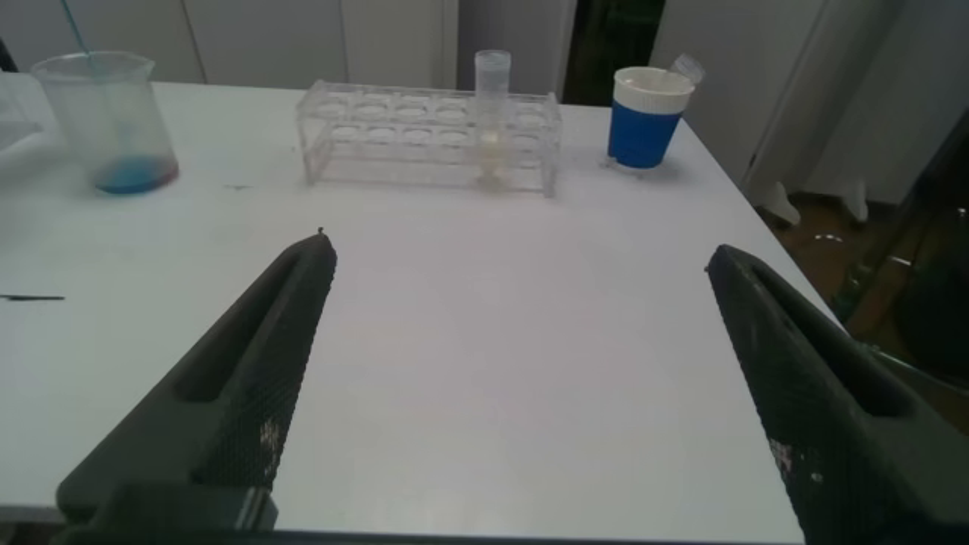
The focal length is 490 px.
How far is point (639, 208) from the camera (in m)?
0.466
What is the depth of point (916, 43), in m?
1.509
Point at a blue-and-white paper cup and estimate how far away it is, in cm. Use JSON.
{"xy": [654, 90], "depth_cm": 49.7}
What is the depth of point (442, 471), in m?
0.261
